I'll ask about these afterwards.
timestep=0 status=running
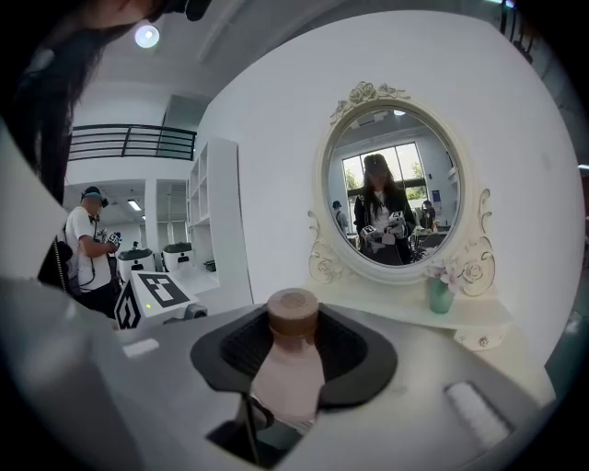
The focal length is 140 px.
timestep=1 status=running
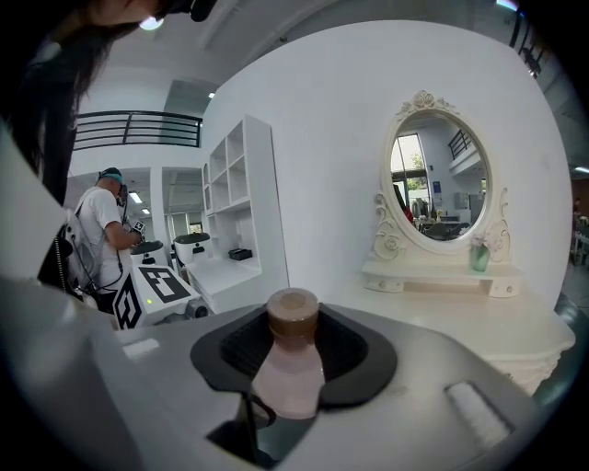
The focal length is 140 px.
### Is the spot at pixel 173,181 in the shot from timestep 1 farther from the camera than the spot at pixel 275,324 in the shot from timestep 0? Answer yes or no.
yes

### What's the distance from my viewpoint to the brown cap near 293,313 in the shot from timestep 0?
approx. 3.3 inches

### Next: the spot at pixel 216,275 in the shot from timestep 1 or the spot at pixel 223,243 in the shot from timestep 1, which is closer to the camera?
the spot at pixel 216,275 in the shot from timestep 1

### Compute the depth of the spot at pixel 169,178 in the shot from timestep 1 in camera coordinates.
approx. 93.1 inches

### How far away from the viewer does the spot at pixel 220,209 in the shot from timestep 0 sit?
approx. 36.0 inches

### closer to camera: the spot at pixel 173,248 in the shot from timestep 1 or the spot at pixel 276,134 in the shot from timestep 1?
the spot at pixel 276,134 in the shot from timestep 1

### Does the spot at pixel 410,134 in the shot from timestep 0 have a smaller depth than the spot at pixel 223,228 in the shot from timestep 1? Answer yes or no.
yes

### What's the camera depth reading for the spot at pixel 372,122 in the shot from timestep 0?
approx. 14.5 inches

